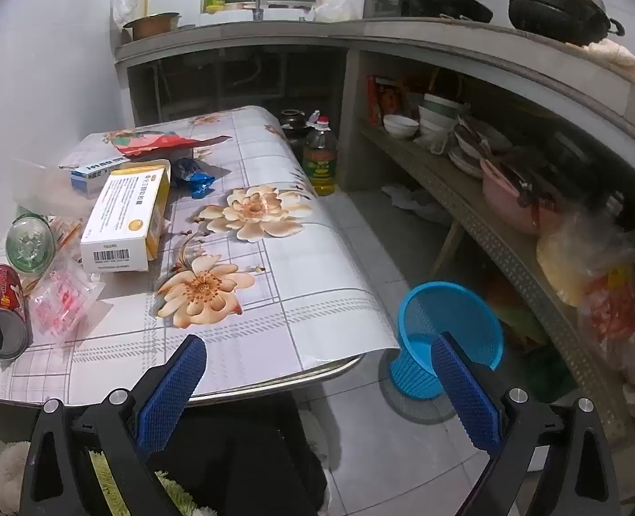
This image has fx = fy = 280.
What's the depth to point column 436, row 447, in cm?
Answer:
Depth: 51.0 cm.
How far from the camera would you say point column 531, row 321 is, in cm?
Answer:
I'd estimate 58.8 cm.
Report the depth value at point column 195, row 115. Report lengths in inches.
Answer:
That's 55.2 in.
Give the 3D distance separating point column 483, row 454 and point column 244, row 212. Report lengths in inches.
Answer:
Roughly 30.3 in in a straight line.
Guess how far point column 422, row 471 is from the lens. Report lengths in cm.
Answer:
I'd estimate 46.8 cm.
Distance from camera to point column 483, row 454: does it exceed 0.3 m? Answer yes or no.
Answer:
yes
